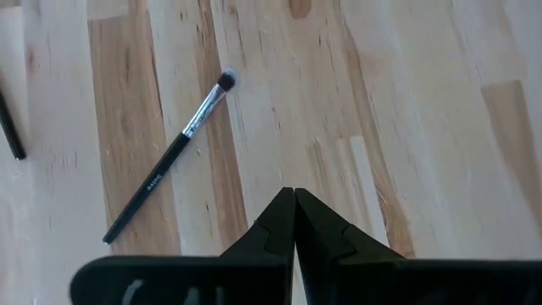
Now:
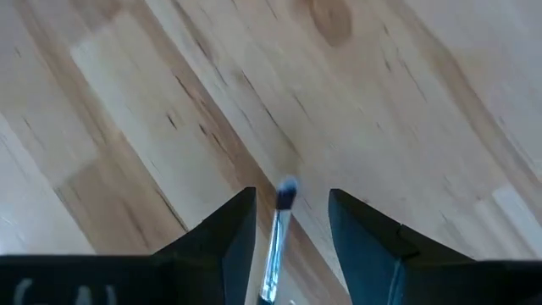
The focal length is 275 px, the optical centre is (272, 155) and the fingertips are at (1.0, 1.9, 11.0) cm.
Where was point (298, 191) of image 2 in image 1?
[236, 85]
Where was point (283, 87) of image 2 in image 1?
[255, 27]
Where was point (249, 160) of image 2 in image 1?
[215, 57]
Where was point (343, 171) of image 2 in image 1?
[267, 85]
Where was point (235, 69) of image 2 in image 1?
[232, 5]
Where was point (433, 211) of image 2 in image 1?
[310, 132]
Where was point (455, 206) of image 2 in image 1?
[324, 136]
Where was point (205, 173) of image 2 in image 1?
[186, 53]
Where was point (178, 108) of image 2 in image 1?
[188, 9]
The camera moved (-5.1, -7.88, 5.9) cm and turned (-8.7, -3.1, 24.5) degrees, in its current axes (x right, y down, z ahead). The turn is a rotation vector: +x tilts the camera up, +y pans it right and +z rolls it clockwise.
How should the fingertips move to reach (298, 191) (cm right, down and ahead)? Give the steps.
Match in image 1: (236, 85)
Lens distortion: small
Corrected for the turn = (236, 85) rotated by (8.7, 3.1, -24.5) degrees = (214, 60)
Shift in y = 60 - 191 = -131 px
Pixels from centre = 60 - 155 = -95 px
Depth = (focal length * move down - pixels from centre * move ahead) / shift = (275 * (-7.88) - (-95) * 5.9) / (-131) = (-2167 - (-560.5)) / (-131) = -1606.5 / (-131) = 12.3 cm
Right of the camera = (x - centre x) * depth / focal length = (298 - 272) * 12.3 / 275 = 1.2 cm
Down from the camera = (y - centre y) * depth / focal length = (191 - 155) * 12.3 / 275 = 1.6 cm
Offset = (right, down, depth) - fingertips = (1.2, 1.6, 12.3) - (1.0, 1.9, 11.0) = (0.2, -0.3, 1.3) cm
Between the fingers? maybe
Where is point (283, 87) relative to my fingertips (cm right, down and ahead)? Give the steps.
Match in image 1: (255, 27)
Lens distortion: small
Corrected for the turn = (255, 27) rotated by (8.7, 3.1, -24.5) degrees = (204, -8)
Shift in y = -8 - 87 = -95 px
Pixels from centre = -8 - 155 = -163 px
Depth = (focal length * move down - pixels from centre * move ahead) / shift = (275 * (-7.88) - (-163) * 5.9) / (-95) = (-2167 - (-961.7)) / (-95) = -1205.3 / (-95) = 12.7 cm
Right of the camera = (x - centre x) * depth / focal length = (283 - 272) * 12.7 / 275 = 0.5 cm
Down from the camera = (y - centre y) * depth / focal length = (87 - 155) * 12.7 / 275 = -3.1 cm
Offset = (right, down, depth) - fingertips = (0.5, -3.1, 12.7) - (1.0, 1.9, 11.0) = (-0.5, -5.0, 1.7) cm
Between the fingers? no
